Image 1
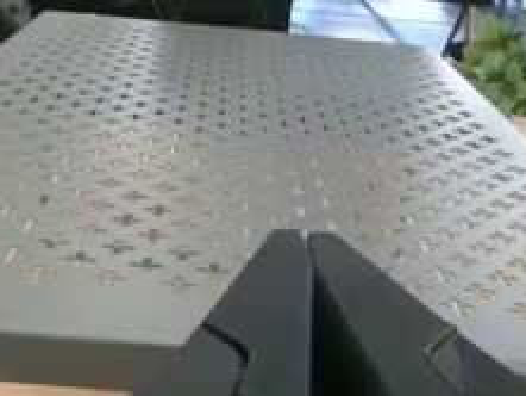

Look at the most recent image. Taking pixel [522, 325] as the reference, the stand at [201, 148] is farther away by 83 millimetres.
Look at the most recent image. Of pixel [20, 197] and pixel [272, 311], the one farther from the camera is pixel [20, 197].
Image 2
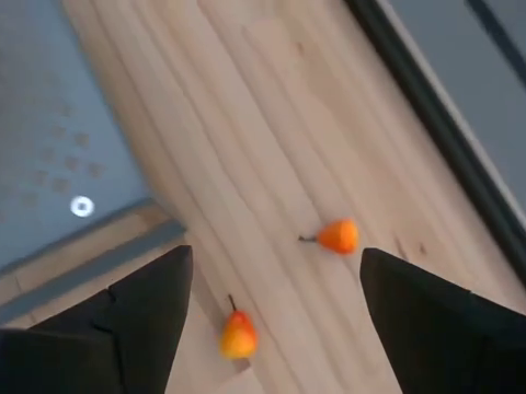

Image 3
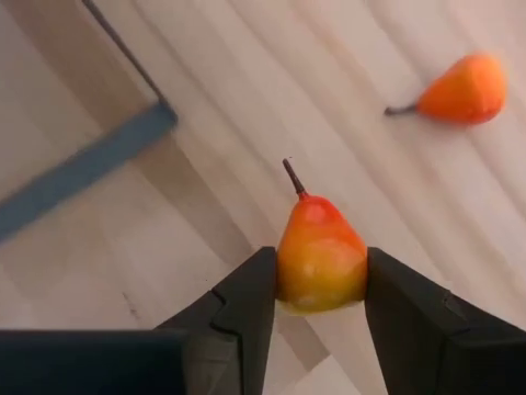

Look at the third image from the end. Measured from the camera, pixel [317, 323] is 86 millimetres away.
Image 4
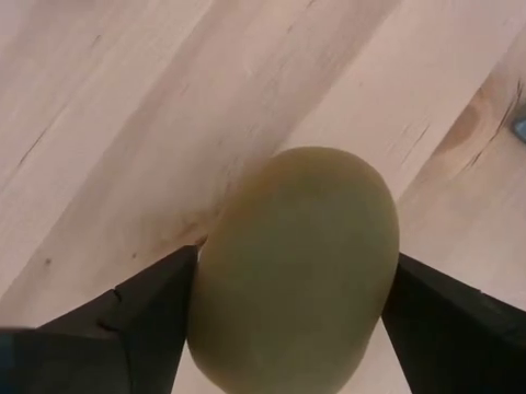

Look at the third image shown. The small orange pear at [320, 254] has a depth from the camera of 102 millimetres.
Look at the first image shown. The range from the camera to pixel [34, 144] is 243 millimetres.
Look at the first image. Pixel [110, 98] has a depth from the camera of 296 millimetres.
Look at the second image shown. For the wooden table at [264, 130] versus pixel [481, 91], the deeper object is pixel [481, 91].
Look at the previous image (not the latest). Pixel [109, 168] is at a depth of 168 millimetres.
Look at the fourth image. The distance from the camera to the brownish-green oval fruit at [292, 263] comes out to 80 millimetres.
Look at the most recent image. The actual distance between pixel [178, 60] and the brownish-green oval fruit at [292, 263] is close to 81 millimetres.
